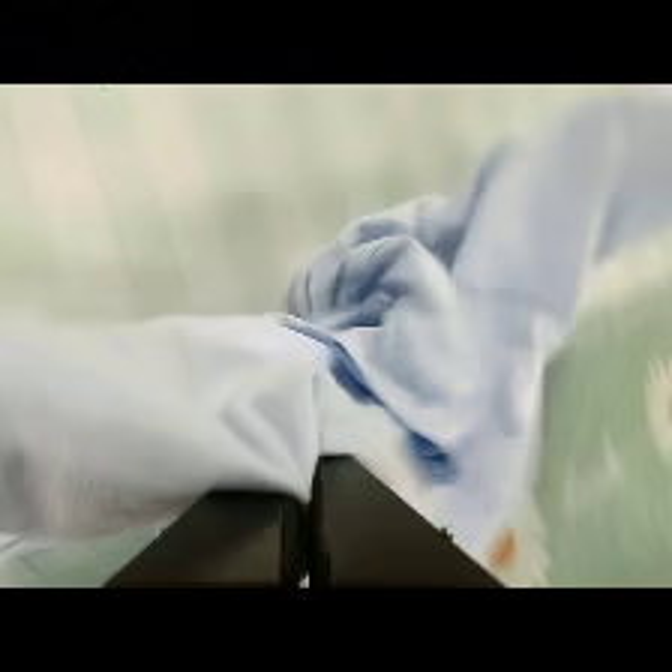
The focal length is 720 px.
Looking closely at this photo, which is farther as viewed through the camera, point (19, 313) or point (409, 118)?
point (409, 118)

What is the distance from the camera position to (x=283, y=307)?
0.491m

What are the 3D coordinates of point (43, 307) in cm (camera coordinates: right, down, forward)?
(-15.0, -2.2, 40.1)

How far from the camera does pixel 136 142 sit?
0.438m

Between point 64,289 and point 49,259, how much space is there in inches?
0.73

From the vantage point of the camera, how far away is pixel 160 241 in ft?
1.458

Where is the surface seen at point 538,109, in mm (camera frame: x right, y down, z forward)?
(216, -228, 690)

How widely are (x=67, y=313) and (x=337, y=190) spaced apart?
8.74 inches

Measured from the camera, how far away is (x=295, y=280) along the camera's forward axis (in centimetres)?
49.9

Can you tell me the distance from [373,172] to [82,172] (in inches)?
9.00

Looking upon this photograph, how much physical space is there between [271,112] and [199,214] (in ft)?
0.321

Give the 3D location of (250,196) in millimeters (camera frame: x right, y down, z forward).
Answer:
(-42, -102, 486)

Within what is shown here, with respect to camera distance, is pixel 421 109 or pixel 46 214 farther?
pixel 421 109

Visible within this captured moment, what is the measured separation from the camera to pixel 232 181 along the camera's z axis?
0.478 meters

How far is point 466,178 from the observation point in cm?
61.8

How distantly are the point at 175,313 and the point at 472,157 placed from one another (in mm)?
320

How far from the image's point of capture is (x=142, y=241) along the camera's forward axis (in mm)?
438

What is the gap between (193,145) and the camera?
18.20 inches

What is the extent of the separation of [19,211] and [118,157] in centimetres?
6.9

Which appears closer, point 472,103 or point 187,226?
point 187,226

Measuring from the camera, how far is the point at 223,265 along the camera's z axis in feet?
1.537
